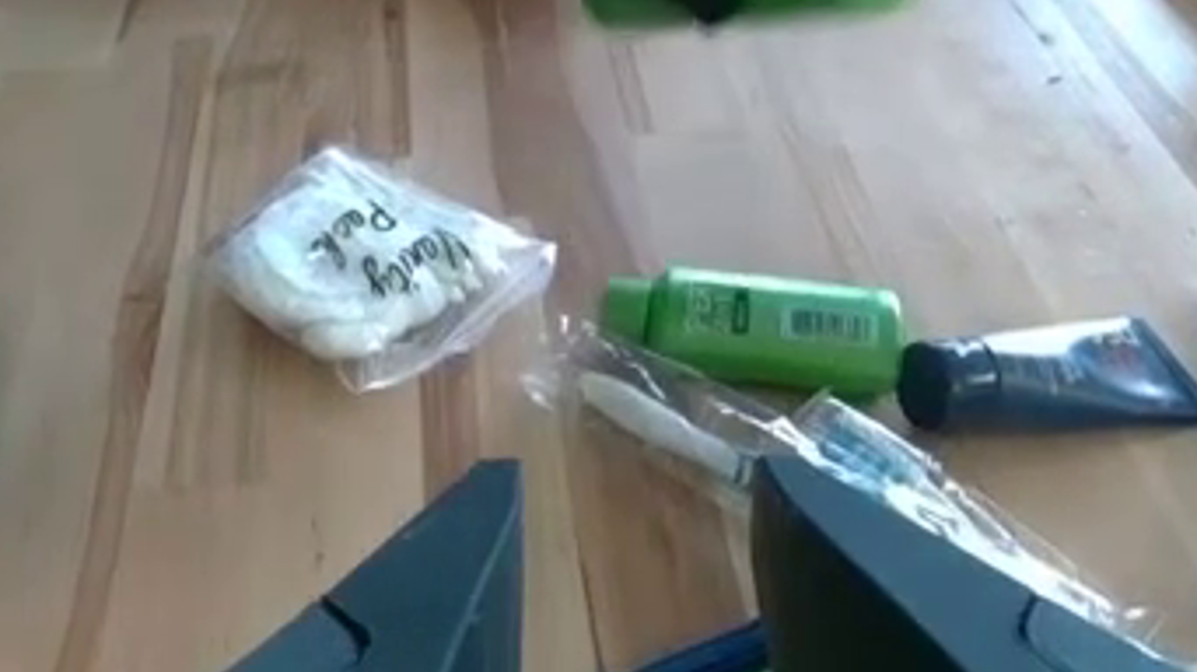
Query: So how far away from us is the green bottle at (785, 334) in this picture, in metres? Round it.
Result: About 0.36m from the camera.
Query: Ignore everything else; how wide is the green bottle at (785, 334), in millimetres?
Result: About 34mm.
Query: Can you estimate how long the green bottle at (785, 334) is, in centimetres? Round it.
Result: Maybe 9cm.
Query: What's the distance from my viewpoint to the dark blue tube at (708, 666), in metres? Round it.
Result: Depth: 0.29m.
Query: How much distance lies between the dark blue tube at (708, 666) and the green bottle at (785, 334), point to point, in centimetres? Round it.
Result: I'd say 11cm.
